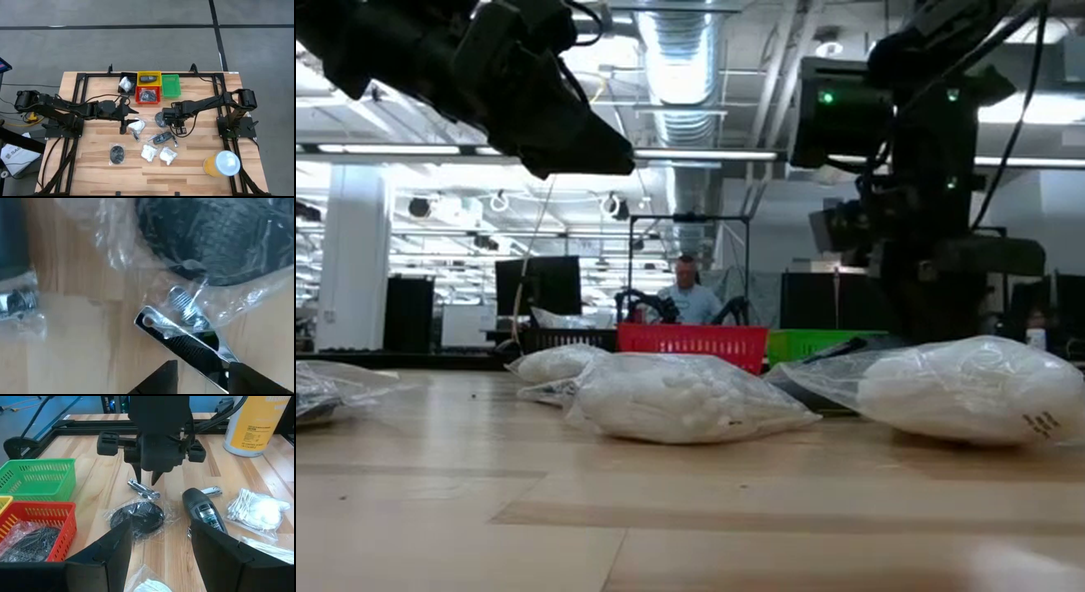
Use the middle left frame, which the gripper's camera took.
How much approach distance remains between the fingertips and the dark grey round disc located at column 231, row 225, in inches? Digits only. 0.7
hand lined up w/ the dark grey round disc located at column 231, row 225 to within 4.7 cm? no
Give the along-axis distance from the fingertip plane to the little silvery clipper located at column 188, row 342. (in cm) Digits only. 1.8
